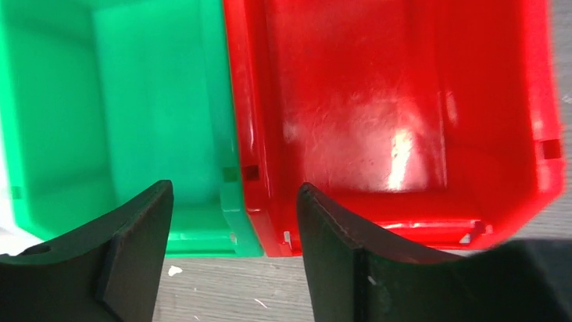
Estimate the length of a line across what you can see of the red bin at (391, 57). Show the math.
Actual size ~ 12.0 cm
Edge pixels: (235, 106), (554, 95)
Apparent size = sqrt((554 - 235)**2 + (106 - 95)**2) = 319 px
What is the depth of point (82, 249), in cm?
7.3
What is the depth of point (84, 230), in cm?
9.0
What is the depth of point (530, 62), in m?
0.124
